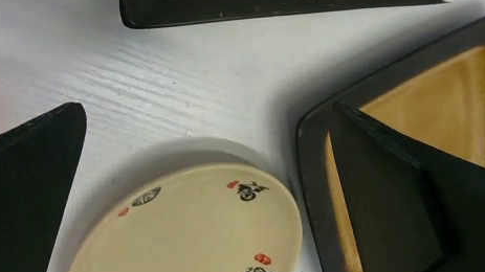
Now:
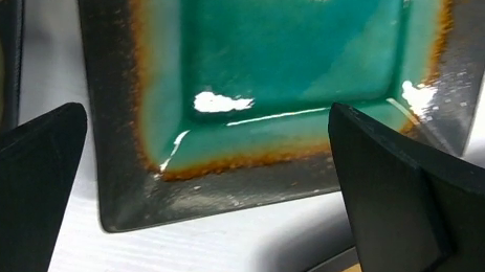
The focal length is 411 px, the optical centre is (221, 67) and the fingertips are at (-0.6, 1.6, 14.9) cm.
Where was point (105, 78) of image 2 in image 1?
out of view
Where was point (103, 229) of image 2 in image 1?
[123, 23]
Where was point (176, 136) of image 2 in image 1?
out of view
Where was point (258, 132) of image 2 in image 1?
out of view
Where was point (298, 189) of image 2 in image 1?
[314, 3]
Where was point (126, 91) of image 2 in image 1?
out of view
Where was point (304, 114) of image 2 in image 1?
out of view
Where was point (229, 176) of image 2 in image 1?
out of view
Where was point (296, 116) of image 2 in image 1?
out of view
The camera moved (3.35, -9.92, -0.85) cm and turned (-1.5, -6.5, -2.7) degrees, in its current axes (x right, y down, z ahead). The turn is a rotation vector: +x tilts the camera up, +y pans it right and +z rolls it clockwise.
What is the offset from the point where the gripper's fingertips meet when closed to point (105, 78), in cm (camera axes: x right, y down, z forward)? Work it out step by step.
In image 1: out of view, so can't triangulate
Depth ≈ 16.5 cm
Right of the camera = (x − centre x) × depth ÷ focal length = (105 − 221) × 16.5 ÷ 411 = -4.7 cm
Down from the camera = (y − centre y) × depth ÷ focal length = (78 − 67) × 16.5 ÷ 411 = 0.4 cm
Offset = (right, down, depth) − fingertips = (-4.7, 0.4, 16.5) − (-0.6, 1.6, 14.9) = (-4.1, -1.2, 1.6) cm
Between the fingers? no
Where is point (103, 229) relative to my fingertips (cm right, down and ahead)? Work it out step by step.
In image 1: (123, 23)
Lens distortion: small
Corrected for the turn = (123, 23) rotated by (1.5, 6.5, 2.7) degrees = (173, 10)
Disparity in y = 10 − 229 = -219 px
Pixels from centre = 10 − 67 = -57 px
Depth = (focal length × move down − pixels from centre × move ahead) ÷ disparity = (411 × (-9.92) − (-57) × (-0.85)) ÷ (-219) = (-4077.12 − 48.45) ÷ (-219) = -4125.57 ÷ (-219) = 18.8 cm
Right of the camera = (x − centre x) × depth ÷ focal length = (103 − 221) × 18.8 ÷ 411 = -5.4 cm
Down from the camera = (y − centre y) × depth ÷ focal length = (229 − 67) × 18.8 ÷ 411 = 7.4 cm
Offset = (right, down, depth) − fingertips = (-5.4, 7.4, 18.8) − (-0.6, 1.6, 14.9) = (-4.8, 5.8, 3.9) cm
Between the fingers? no
